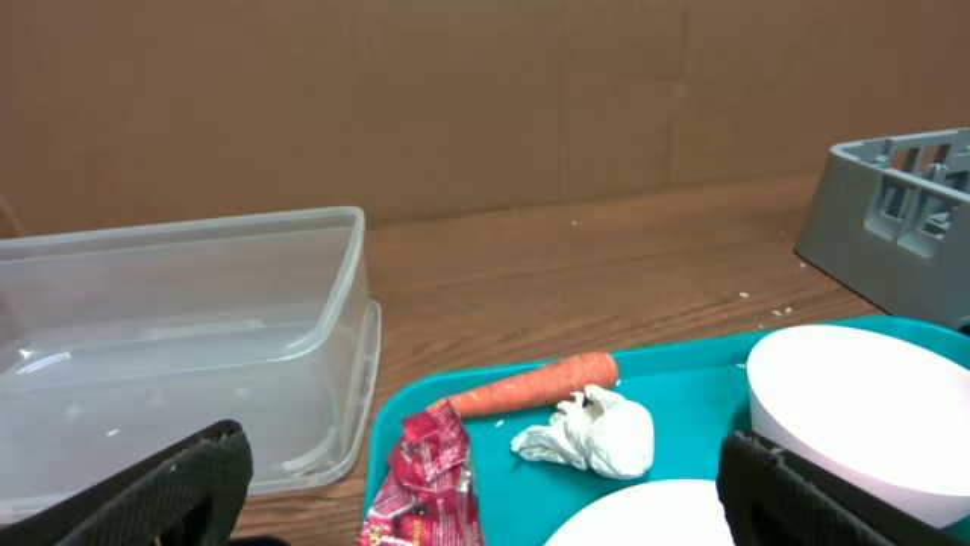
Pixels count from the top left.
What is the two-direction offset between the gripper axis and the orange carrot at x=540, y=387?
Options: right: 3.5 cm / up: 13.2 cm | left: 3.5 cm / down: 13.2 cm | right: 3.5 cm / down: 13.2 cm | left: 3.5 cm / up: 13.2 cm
right: 3.5 cm / down: 13.2 cm
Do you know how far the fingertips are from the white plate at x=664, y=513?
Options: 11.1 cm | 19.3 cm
19.3 cm
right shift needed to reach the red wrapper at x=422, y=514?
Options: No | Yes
No
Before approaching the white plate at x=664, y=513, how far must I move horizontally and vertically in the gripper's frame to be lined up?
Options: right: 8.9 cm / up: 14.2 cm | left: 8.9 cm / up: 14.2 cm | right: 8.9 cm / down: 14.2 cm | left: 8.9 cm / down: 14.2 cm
right: 8.9 cm / down: 14.2 cm
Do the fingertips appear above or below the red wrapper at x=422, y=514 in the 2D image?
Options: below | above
above
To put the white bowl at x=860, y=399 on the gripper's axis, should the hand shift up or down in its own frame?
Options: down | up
down
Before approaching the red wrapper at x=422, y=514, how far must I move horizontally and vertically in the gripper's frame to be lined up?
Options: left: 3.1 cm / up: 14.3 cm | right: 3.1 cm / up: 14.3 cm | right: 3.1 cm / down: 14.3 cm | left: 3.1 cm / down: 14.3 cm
left: 3.1 cm / down: 14.3 cm
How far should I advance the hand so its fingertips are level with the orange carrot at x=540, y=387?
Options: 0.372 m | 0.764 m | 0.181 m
0.181 m
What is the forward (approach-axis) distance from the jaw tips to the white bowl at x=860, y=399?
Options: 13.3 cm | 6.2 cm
13.3 cm
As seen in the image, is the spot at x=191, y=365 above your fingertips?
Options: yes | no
yes
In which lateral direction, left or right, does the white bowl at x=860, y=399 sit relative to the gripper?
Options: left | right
right
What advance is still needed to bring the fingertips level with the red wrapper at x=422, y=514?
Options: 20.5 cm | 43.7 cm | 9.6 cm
9.6 cm
